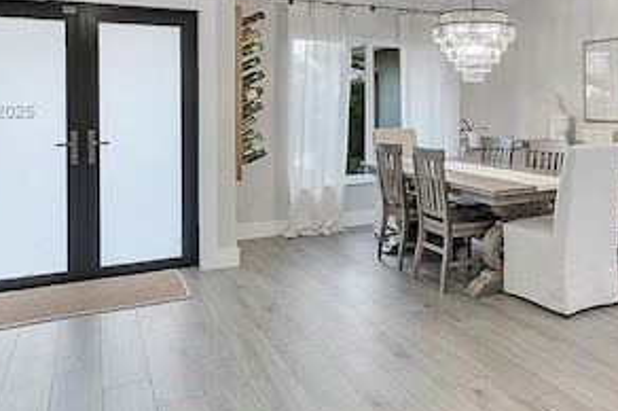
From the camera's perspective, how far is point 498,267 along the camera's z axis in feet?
13.3

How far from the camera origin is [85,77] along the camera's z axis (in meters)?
4.66

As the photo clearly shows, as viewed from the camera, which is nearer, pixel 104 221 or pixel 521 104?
pixel 104 221

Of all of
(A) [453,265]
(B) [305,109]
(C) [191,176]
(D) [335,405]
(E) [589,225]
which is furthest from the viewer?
(B) [305,109]

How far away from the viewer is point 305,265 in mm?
5004

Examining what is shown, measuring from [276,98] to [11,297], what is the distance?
268cm

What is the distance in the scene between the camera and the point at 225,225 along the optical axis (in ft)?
16.5

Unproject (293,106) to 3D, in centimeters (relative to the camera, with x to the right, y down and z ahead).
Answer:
(-13, -96, 598)

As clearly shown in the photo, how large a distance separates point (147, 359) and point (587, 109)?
4.21m

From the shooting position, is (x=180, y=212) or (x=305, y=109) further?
(x=305, y=109)

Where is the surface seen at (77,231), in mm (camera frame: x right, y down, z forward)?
(-1556, 140, 4827)

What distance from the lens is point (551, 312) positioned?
3578 mm

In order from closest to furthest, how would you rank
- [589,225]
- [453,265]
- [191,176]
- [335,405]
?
[335,405]
[589,225]
[453,265]
[191,176]

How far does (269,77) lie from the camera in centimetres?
605

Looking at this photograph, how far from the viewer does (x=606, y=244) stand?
3.49 meters

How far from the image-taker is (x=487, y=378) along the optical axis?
2.84 meters

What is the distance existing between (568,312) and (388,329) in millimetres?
1041

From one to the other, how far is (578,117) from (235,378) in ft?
13.4

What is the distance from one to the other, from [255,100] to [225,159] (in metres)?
1.14

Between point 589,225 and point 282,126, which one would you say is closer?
point 589,225

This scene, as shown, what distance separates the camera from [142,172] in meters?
4.90

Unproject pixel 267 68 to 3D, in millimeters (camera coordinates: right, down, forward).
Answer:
(-375, -1329, 6023)

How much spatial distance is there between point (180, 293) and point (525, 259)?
88.8 inches
